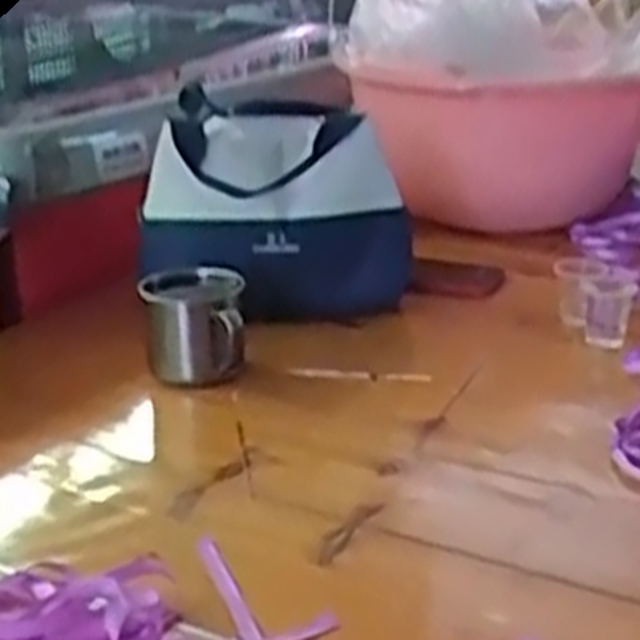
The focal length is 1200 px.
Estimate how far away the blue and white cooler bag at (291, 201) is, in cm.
111.8
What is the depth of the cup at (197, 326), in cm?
99.3
